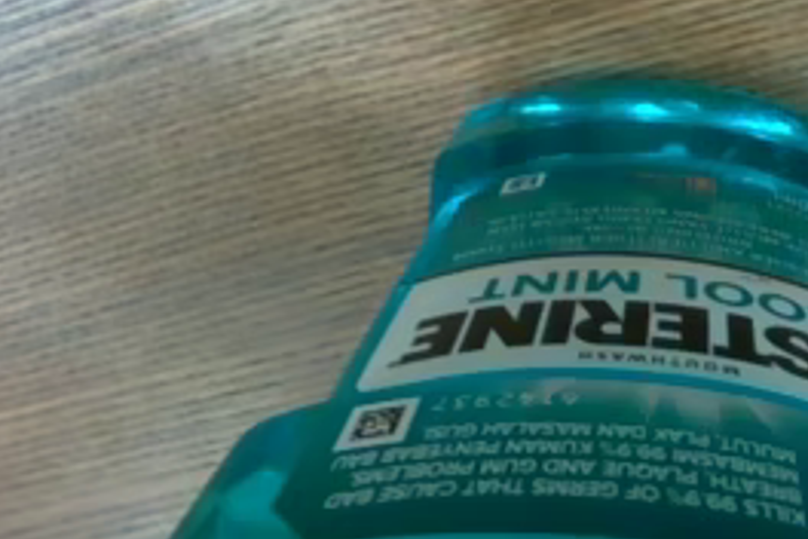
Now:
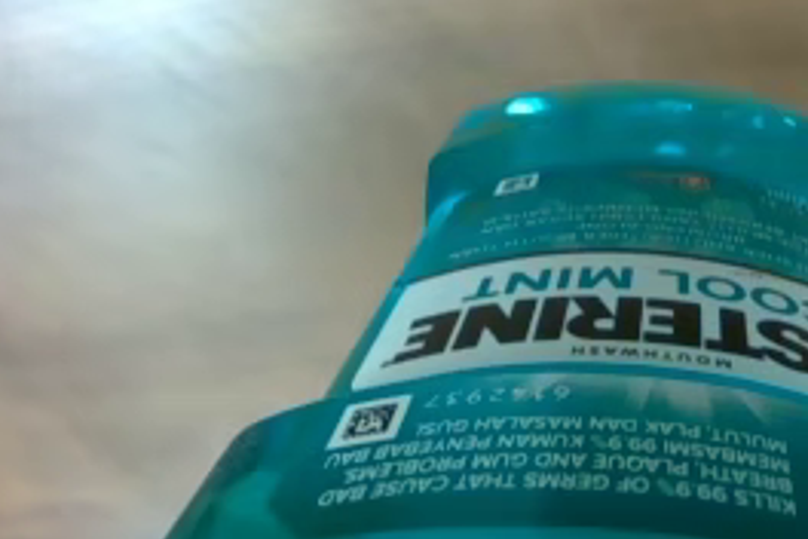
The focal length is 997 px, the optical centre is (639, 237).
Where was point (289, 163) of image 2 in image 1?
[93, 138]
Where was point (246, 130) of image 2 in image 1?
[33, 105]
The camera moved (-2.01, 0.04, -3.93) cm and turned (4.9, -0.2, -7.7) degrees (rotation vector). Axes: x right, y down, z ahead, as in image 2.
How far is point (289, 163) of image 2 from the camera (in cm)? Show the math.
Match in image 1: (93, 138)
Lens distortion: small
Without the rotation = (93, 138) rotated by (-4.9, 0.2, 7.7) degrees = (114, 152)
Parallax in x = 114 - 289 = -175 px
Pixels from centre = 114 - 639 = -525 px
Depth = (focal length * move right - pixels from centre * move ahead) / parallax = (997 * (-2.01) - (-525) * (-3.93)) / (-175) = (-2003.97 - 2063.25) / (-175) = -4067.22 / (-175) = 23.2 cm
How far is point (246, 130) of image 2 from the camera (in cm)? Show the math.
Match in image 1: (33, 105)
Lens distortion: small
Without the rotation = (33, 105) rotated by (-4.9, 0.2, 7.7) degrees = (62, 112)
Parallax in x = 62 - 246 = -184 px
Pixels from centre = 62 - 639 = -577 px
Depth = (focal length * move right - pixels from centre * move ahead) / parallax = (997 * (-2.01) - (-577) * (-3.93)) / (-184) = (-2003.97 - 2267.61) / (-184) = -4271.58 / (-184) = 23.2 cm
